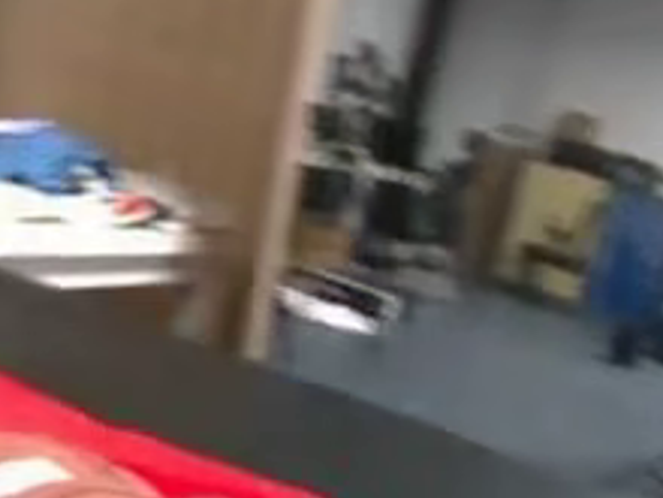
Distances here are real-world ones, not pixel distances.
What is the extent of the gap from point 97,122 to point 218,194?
0.225 m

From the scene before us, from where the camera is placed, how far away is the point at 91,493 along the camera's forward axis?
1.031 ft

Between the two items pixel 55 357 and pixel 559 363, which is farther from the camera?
pixel 559 363

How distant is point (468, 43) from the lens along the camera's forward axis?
762.8cm

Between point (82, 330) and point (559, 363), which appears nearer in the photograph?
point (82, 330)

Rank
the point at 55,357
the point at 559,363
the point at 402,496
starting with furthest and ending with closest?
the point at 559,363, the point at 55,357, the point at 402,496

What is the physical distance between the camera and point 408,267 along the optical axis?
6.316 metres

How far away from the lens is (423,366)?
4446 mm

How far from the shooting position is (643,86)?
7.288 metres

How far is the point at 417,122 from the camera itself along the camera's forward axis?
25.891ft

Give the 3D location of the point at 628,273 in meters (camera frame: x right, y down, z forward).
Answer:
(2.254, 0.180, 7.315)

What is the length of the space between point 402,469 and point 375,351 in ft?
13.071

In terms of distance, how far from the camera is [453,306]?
20.471 feet

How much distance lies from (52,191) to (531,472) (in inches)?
27.27

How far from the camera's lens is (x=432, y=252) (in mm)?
6379

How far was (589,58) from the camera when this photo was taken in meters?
7.394

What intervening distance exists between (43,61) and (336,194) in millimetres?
4052

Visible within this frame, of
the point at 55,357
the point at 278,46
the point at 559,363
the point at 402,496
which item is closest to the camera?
the point at 402,496

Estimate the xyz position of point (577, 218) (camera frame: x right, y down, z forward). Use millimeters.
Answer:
(1888, -230, 7465)

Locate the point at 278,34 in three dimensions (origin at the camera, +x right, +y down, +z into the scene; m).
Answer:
(-0.076, -0.332, 1.602)

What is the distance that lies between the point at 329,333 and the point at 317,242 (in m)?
0.948

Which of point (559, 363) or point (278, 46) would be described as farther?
point (559, 363)

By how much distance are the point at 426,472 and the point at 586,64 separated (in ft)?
23.831
